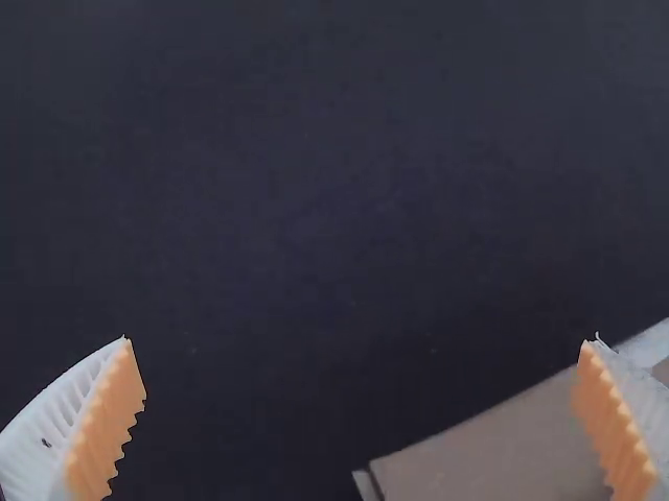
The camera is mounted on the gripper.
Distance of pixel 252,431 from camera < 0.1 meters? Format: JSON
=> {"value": false}
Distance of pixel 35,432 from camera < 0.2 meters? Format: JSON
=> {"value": true}
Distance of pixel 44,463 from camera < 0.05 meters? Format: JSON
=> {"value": false}
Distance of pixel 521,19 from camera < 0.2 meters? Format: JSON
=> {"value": false}
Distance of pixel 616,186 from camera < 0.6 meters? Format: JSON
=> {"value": true}
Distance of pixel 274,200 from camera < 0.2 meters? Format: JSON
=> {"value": false}
